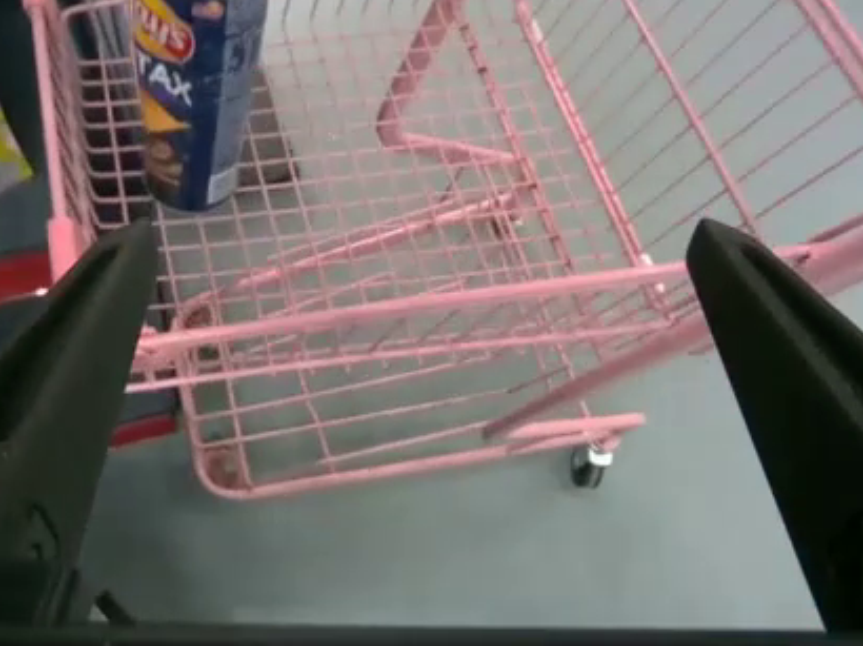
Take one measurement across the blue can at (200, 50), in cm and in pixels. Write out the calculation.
True size ≈ 6.7 cm
Edge pixels: (135, 50), (259, 50)
Size in pixels = 259 - 135 = 124 px
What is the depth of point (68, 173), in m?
0.382
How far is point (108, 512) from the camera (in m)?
0.969
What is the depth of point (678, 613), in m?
0.986
